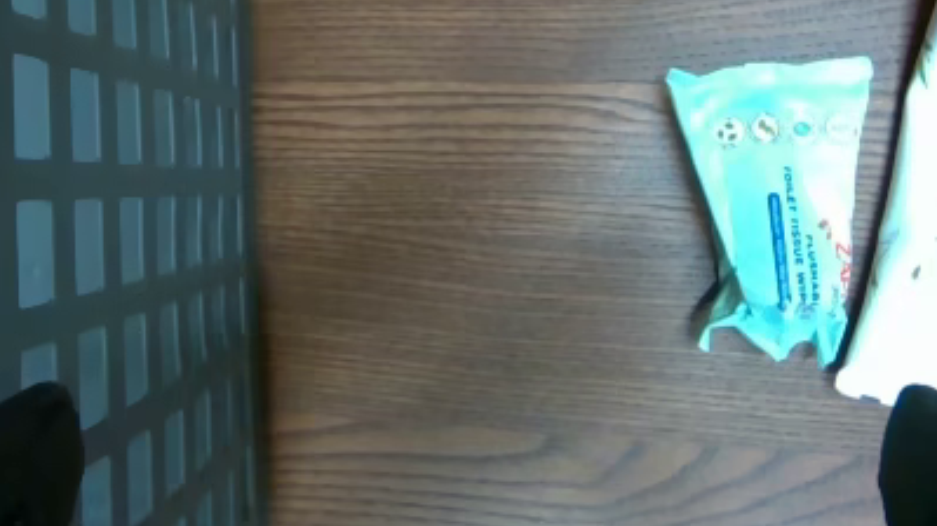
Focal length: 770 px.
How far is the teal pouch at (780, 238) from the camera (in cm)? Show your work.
True size ~ 12.0 cm
Endpoints: (769, 65), (788, 353)
Apparent size = sqrt((788 - 769)**2 + (353 - 65)**2) = 289 px
Distance = focal length * true size / apparent size = 770 * 12.0 / 289 = 32.0 cm
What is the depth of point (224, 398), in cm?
31.2
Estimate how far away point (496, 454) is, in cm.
35.6
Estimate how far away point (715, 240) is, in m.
0.34
